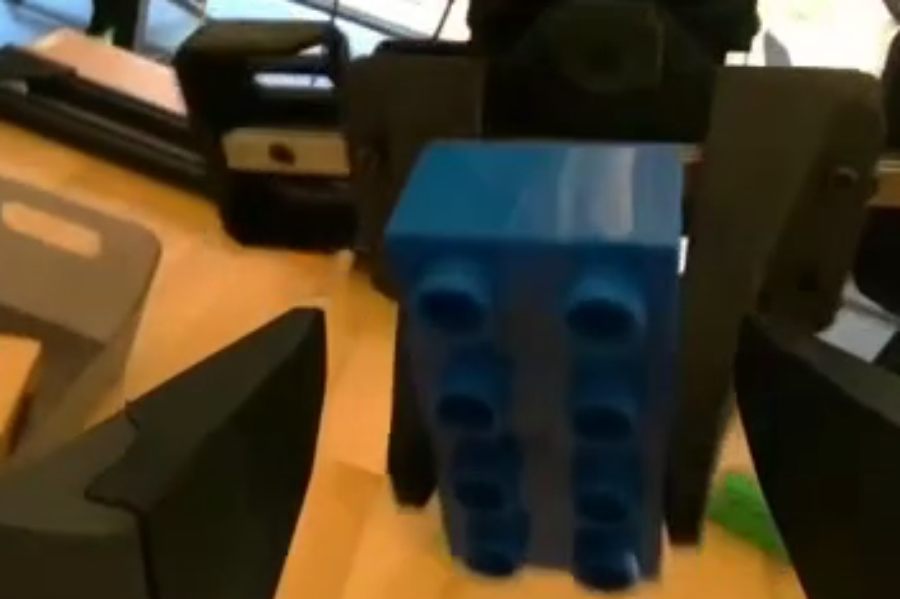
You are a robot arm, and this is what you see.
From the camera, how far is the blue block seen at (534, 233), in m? 0.087
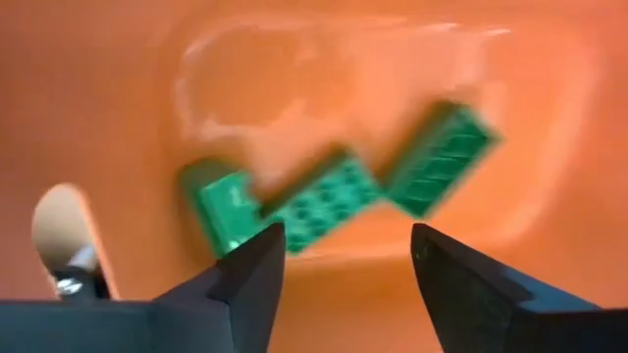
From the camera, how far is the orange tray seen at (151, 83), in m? 0.166
